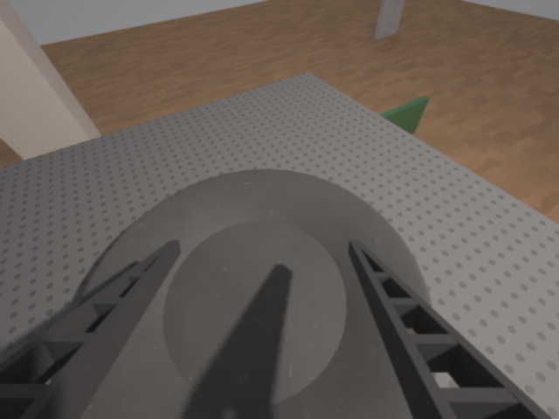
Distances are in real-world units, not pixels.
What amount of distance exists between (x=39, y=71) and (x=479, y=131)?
7.847ft

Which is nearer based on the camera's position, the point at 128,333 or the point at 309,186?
the point at 128,333

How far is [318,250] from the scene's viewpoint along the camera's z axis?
0.560ft

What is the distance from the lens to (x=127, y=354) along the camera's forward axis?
5.10 inches

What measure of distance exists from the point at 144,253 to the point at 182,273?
0.03 m

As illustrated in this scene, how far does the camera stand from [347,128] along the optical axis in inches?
10.48

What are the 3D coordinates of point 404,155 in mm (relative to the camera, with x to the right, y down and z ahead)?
(118, -50, 235)

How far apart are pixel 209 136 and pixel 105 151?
0.351 feet

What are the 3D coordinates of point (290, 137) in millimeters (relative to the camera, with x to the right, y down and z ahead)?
(11, -75, 261)

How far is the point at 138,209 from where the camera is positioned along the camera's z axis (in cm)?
20.7

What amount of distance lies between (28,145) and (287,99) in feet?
5.00

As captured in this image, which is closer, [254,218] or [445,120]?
[254,218]

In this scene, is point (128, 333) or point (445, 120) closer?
point (128, 333)

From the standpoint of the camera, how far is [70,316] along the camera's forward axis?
0.08 metres

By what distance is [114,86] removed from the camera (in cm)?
227.0

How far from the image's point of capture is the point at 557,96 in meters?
1.85

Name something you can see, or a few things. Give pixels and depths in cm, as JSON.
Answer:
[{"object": "plate", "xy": [256, 305], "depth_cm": 14.9}]

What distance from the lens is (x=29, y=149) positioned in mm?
1219
